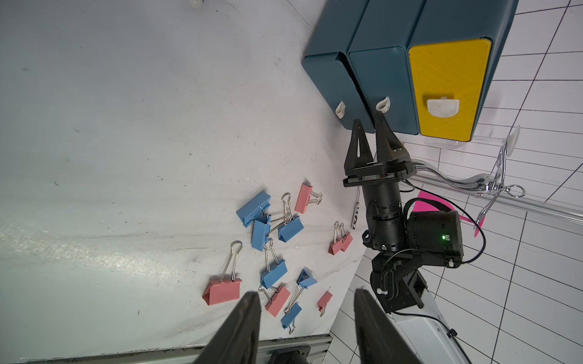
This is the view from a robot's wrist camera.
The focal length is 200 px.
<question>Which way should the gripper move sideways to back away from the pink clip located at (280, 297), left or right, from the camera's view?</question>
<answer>right</answer>
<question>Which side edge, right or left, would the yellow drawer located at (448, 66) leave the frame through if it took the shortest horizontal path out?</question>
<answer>right</answer>
